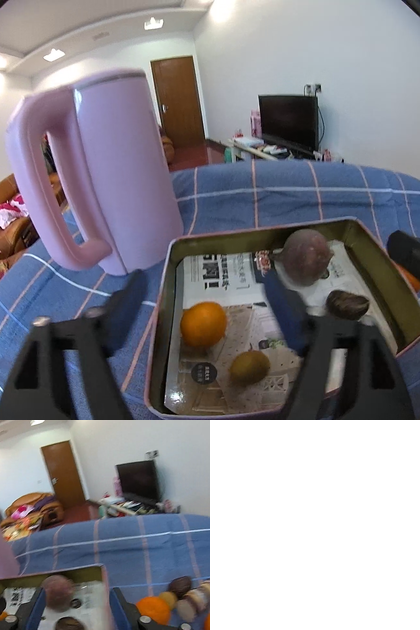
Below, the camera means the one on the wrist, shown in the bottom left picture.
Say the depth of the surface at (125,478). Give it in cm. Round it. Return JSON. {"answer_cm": 186}
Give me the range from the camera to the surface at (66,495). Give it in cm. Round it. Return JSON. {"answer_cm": 409}
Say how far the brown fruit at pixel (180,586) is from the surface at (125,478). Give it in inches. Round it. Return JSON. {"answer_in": 73}
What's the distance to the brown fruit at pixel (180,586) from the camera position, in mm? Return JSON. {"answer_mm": 160}
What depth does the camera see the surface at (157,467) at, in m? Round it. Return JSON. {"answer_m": 1.46}
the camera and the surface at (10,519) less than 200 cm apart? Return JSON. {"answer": false}
